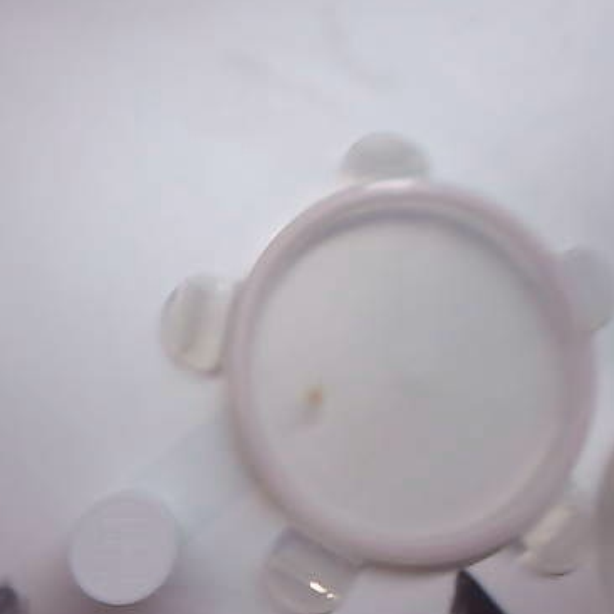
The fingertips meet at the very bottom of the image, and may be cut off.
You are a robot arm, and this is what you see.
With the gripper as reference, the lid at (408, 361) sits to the right.
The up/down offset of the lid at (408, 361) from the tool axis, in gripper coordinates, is 97 mm down.
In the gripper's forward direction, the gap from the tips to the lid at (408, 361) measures 205 mm.
